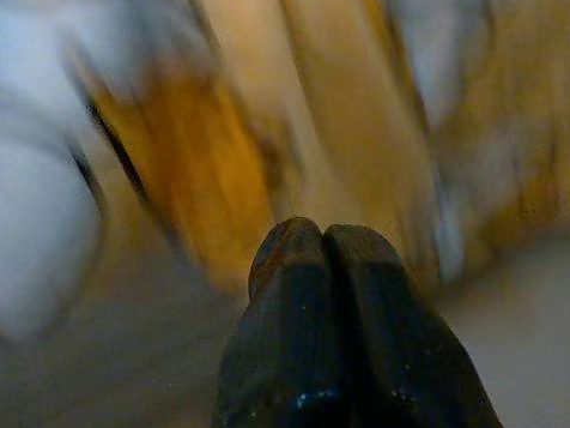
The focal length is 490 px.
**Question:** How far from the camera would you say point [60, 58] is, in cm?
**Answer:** Roughly 23.7 cm from the viewpoint.

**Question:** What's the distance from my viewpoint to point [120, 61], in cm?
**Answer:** The depth is 24.2 cm.

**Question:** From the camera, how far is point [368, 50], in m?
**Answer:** I'd say 0.280 m.

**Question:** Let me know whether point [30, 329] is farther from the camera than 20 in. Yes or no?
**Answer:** no

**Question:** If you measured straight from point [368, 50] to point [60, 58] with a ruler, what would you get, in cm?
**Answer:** approx 16.5 cm

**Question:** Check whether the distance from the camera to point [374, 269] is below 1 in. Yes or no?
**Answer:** no

